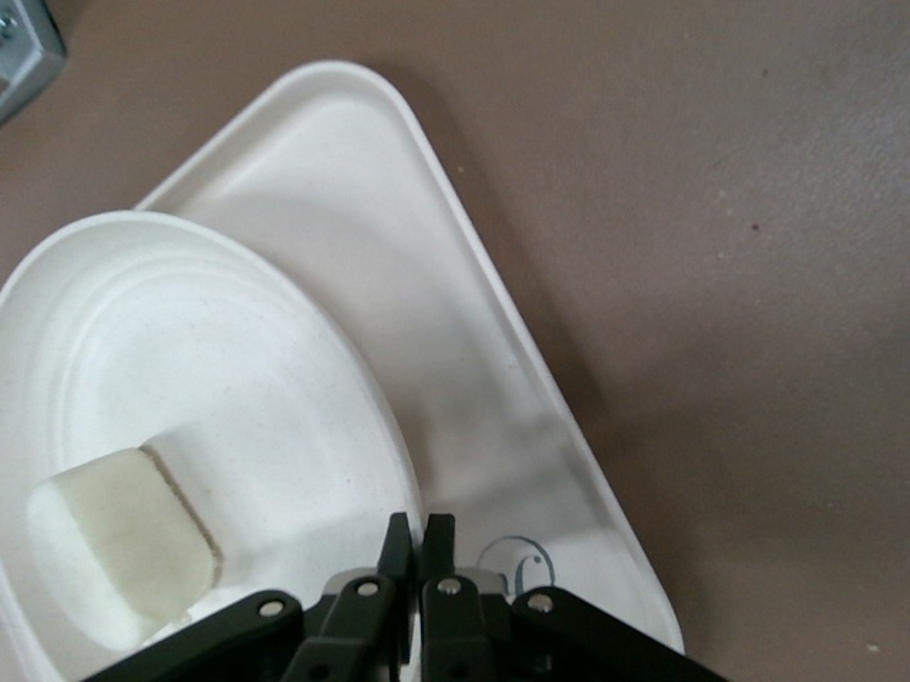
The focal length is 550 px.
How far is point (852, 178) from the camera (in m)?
0.132
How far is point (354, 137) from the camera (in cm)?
17.6
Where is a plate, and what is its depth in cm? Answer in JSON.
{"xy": [169, 355], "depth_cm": 19.7}
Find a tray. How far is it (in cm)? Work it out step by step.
Pixel: (471, 370)
Opposite edges: (237, 116), (661, 587)
Size in the image = √((661 - 237)² + (587 - 116)²) = 634 px
Physical size ≈ 19.6 cm
Distance from the camera = focal length · physical size / size in the image = 550 · 19.6 / 634 = 17.0 cm
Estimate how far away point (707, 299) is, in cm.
14.5
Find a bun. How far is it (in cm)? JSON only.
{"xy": [122, 542], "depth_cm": 18.5}
